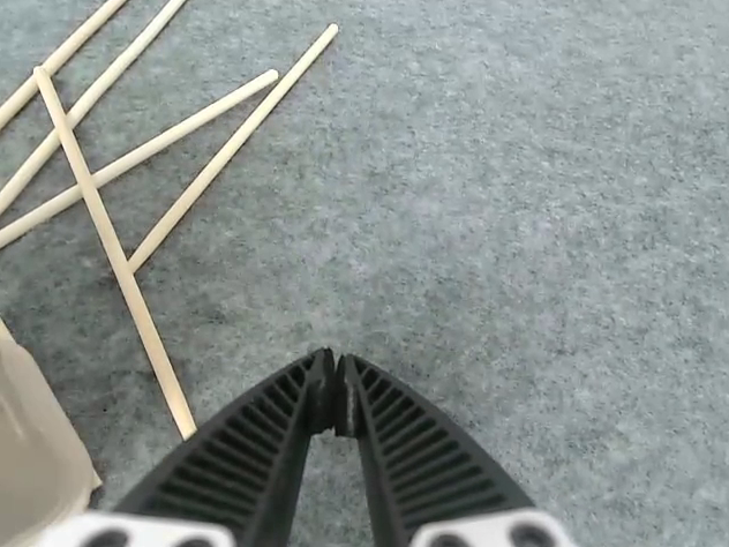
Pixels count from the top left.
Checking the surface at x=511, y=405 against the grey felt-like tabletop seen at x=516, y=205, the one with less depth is the surface at x=511, y=405.
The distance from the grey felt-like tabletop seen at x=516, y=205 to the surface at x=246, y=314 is fourteen centimetres.
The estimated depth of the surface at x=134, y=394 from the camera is eighteen centimetres.
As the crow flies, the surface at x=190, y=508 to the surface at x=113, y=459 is eleven centimetres.
